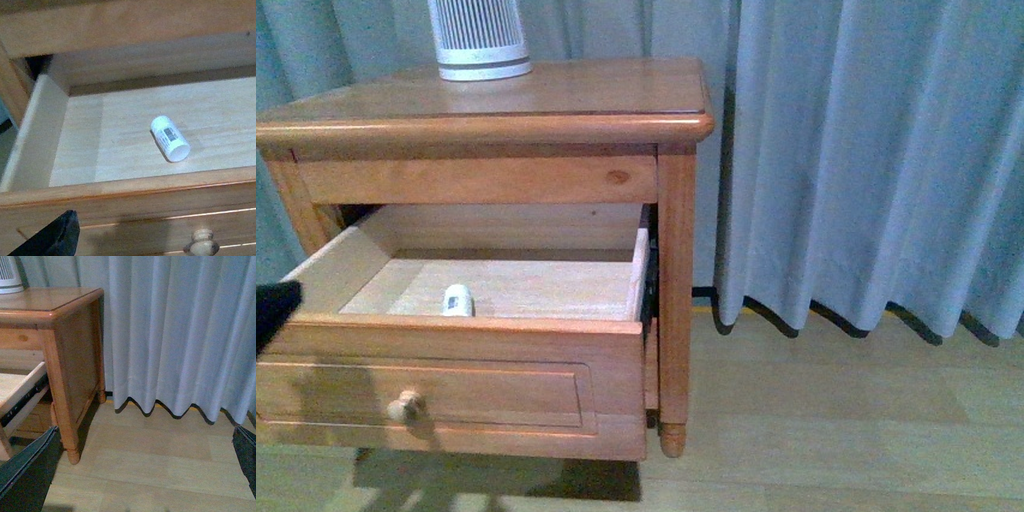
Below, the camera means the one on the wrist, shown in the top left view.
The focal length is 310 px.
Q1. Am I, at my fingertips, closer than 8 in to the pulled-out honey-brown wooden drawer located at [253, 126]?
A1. Nope.

